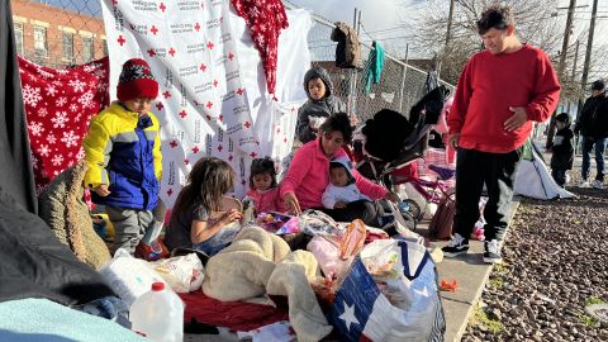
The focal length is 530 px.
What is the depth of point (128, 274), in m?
2.629
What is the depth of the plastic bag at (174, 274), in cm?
316.6
